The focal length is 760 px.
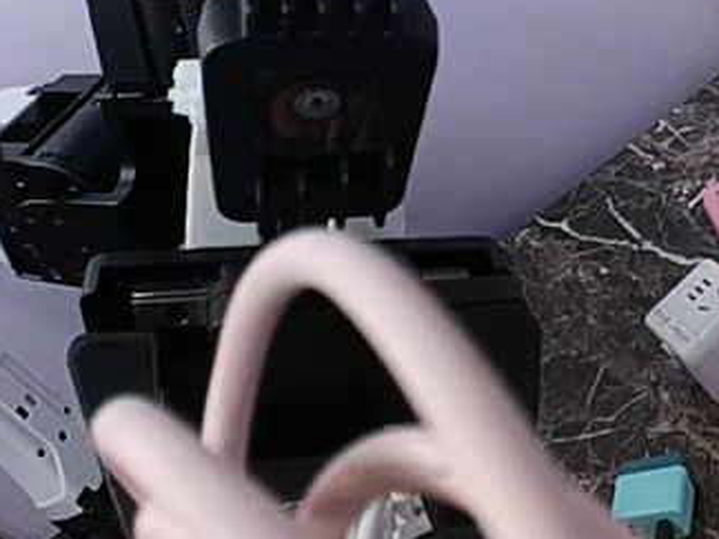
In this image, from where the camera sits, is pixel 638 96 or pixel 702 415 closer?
pixel 702 415

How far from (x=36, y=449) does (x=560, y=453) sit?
0.330 metres

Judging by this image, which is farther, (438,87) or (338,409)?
(438,87)

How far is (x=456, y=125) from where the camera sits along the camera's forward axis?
68.6 centimetres

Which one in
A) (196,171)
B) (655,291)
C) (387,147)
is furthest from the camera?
(655,291)

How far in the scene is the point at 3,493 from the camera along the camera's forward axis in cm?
69.4

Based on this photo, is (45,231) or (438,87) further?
(438,87)

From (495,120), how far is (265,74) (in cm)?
61.8

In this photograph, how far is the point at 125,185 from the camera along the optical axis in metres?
0.243

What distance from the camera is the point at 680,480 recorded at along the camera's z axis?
368 mm

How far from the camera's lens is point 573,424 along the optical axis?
478 millimetres

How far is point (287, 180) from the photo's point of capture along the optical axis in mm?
128

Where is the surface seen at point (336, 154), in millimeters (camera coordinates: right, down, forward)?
(-4, -19, 123)

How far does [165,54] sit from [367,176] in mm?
117

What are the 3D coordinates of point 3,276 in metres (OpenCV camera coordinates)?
(-0.304, 0.006, 0.602)

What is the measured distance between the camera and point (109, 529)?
0.450 meters

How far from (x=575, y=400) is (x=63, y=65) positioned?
468 mm

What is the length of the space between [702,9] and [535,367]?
2.386 feet

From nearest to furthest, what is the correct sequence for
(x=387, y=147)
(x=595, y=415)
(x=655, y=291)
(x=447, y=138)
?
(x=387, y=147), (x=595, y=415), (x=655, y=291), (x=447, y=138)

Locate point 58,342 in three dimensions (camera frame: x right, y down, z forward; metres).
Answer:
(-0.267, 0.064, 0.637)

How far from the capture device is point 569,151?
73.1cm

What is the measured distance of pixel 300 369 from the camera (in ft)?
0.554

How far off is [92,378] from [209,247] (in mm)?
44
